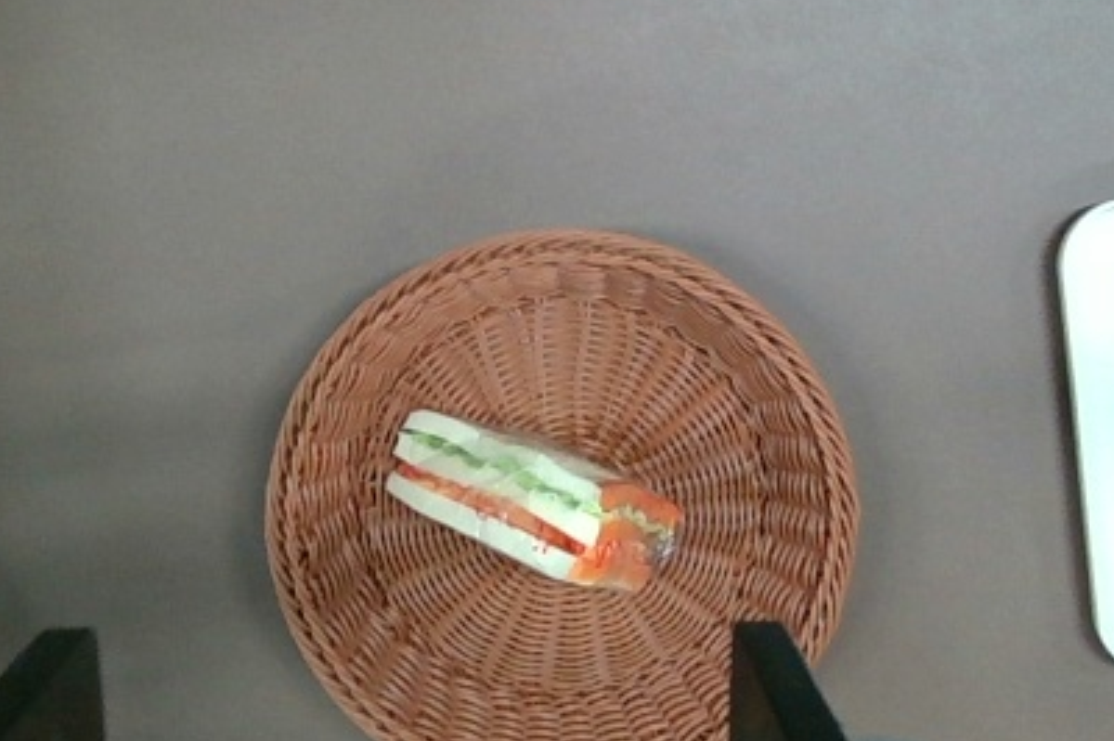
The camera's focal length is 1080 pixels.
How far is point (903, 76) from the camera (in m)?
0.566
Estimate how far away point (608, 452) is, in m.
0.571
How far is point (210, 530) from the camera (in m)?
0.589
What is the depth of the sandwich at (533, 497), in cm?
48.3
